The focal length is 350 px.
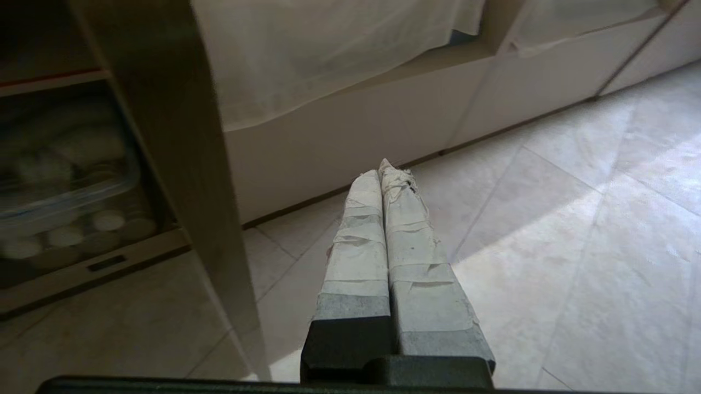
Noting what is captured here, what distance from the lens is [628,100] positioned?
1.602 metres

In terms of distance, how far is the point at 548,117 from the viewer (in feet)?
4.700

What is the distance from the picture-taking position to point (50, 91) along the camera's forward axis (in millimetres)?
752

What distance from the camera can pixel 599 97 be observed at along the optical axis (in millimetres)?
1565

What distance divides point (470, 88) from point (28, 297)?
3.812 ft

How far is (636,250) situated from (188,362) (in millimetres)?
1373

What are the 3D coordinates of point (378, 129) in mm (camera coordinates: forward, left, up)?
(891, -67, 174)

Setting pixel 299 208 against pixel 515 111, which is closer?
pixel 299 208

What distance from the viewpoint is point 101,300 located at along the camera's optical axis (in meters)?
0.818

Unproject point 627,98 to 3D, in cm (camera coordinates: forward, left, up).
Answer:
(160.7, -127.7, 46.0)

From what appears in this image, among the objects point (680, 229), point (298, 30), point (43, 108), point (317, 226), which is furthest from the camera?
point (680, 229)

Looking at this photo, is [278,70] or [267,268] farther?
[267,268]

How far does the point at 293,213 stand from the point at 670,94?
1917 millimetres

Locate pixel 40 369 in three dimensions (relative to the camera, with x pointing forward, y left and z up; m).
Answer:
(0.731, 0.655, -0.361)

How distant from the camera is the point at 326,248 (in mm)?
979

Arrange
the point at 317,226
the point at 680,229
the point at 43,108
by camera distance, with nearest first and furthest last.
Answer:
the point at 43,108 → the point at 317,226 → the point at 680,229

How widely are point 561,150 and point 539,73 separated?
393mm

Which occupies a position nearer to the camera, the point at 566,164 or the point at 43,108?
the point at 43,108

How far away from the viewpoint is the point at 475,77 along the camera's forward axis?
0.929 meters

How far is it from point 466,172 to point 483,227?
0.214 metres

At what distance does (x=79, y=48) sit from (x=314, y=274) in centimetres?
67.2

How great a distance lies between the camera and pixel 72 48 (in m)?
0.543

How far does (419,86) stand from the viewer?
0.833 m
